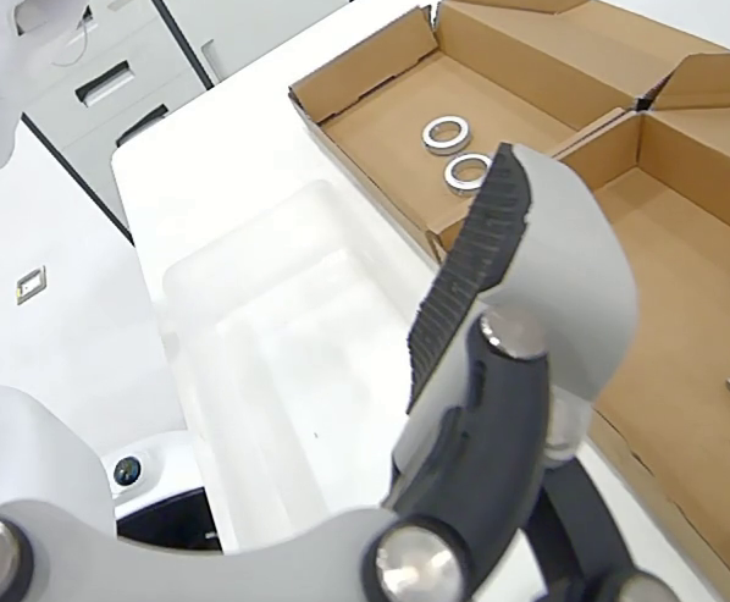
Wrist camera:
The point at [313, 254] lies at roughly 0.664 m from the camera.
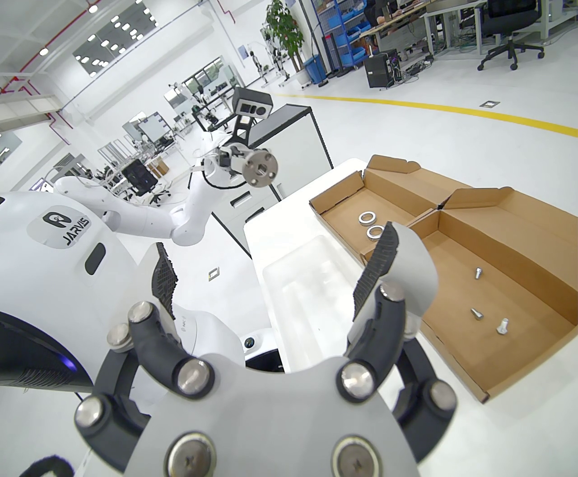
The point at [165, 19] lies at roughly 4.639 m from the camera.
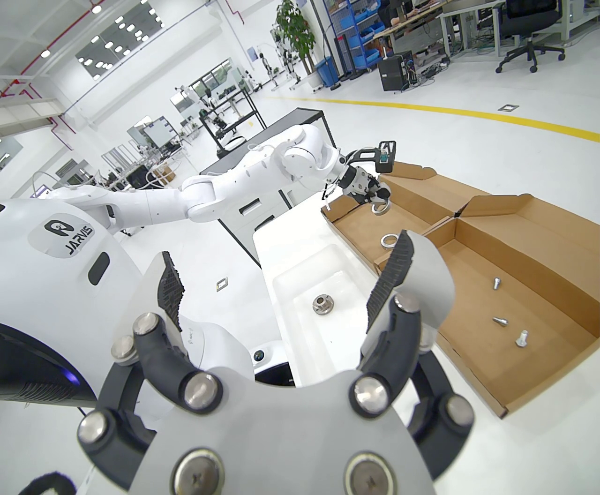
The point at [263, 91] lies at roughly 5.326 m from the camera.
